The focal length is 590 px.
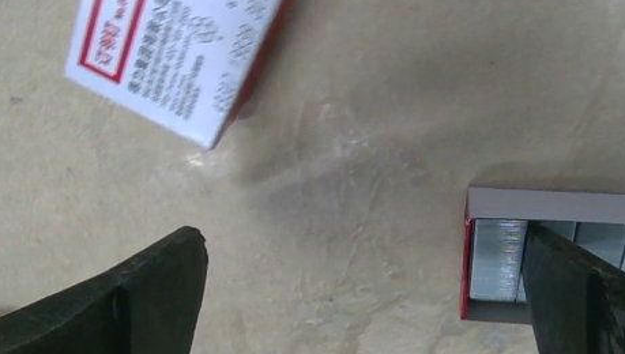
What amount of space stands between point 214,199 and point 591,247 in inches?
4.00

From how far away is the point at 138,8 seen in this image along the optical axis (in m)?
0.126

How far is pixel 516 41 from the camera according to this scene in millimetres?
127

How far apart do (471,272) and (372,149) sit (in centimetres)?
4.4

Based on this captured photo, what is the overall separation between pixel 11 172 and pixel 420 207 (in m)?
0.119

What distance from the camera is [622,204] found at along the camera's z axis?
13.9 cm

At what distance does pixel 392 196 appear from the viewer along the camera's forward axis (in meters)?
0.157

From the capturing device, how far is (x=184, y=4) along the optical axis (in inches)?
4.84

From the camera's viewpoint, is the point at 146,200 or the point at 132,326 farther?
the point at 146,200

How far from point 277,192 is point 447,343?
2.91 inches

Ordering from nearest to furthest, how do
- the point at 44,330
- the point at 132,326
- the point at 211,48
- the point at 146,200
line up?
the point at 44,330
the point at 132,326
the point at 211,48
the point at 146,200

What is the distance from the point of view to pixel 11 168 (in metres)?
0.179

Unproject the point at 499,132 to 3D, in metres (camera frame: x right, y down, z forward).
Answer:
(0.045, -0.011, 0.140)

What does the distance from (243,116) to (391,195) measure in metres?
0.044

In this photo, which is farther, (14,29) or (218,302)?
(218,302)

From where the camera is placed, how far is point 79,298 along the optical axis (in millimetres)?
101

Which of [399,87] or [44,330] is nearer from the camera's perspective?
[44,330]

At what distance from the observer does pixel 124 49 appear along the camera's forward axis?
13.3 cm

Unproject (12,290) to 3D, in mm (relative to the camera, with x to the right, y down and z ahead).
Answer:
(-102, 39, 212)

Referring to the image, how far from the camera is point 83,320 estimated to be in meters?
0.091

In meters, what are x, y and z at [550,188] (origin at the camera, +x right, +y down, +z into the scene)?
(0.061, 0.003, 0.145)

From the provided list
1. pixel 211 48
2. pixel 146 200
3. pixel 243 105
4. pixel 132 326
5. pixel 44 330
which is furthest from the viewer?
pixel 146 200

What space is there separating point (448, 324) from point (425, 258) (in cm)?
2.8
